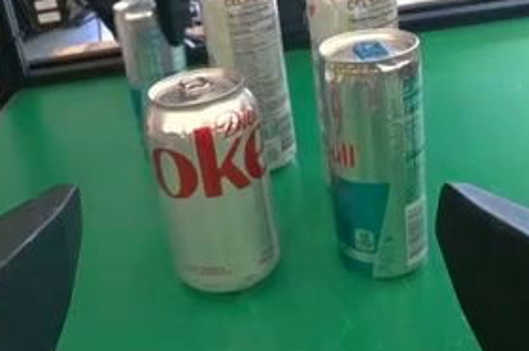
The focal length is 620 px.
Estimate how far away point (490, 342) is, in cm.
9.1
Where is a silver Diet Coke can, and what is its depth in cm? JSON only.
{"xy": [204, 116], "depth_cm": 33.0}
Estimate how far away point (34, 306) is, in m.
0.085
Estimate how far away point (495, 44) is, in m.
0.701
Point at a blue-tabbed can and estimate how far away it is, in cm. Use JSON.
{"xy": [373, 114], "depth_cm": 32.2}
